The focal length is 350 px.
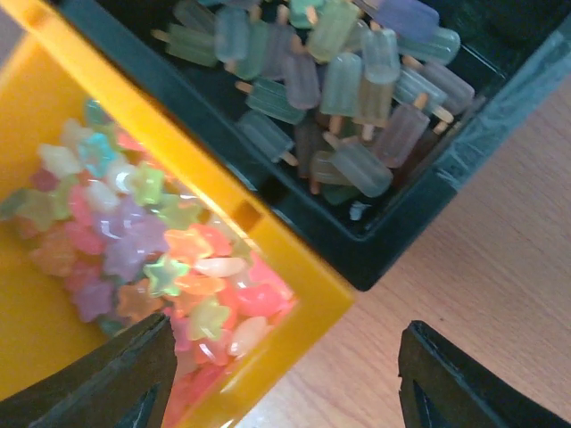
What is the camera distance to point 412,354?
84 millimetres

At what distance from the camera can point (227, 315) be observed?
15.3 cm

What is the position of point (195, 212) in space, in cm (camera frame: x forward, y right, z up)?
(16.0, -4.1, 0.0)

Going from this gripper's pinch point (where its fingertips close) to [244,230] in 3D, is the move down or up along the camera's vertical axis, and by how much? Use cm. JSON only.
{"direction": "up", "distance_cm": 2.9}

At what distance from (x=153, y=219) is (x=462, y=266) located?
0.143 metres

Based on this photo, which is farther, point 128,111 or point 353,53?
point 353,53

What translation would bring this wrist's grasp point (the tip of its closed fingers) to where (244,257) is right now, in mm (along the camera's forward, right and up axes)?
(58, -19, 15)

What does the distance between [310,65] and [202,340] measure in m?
0.133

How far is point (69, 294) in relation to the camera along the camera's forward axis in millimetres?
171

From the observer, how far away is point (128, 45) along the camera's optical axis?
9.7cm

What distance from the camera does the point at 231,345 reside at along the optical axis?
0.497ft

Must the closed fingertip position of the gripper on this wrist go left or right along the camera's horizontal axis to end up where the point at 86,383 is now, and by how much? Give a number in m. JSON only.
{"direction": "left", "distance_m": 0.034}

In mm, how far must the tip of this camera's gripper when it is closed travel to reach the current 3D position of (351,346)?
76

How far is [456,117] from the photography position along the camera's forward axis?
0.485 ft

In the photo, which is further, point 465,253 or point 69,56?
point 465,253

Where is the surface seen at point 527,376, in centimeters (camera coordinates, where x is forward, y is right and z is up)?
(14.8, 10.4, -7.0)

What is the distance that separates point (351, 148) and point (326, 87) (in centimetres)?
3.0

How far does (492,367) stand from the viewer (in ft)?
0.495

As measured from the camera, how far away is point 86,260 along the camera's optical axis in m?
0.169

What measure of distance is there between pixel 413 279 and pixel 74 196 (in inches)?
6.56

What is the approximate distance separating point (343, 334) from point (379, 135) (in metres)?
0.092

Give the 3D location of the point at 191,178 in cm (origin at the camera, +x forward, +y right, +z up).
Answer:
(9.2, -2.5, 0.9)

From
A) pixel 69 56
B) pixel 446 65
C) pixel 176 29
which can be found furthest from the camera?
pixel 176 29

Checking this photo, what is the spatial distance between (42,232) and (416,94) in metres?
0.189

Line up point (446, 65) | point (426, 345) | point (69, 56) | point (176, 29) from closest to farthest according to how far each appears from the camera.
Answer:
point (426, 345)
point (69, 56)
point (446, 65)
point (176, 29)

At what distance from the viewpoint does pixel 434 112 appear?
0.149m
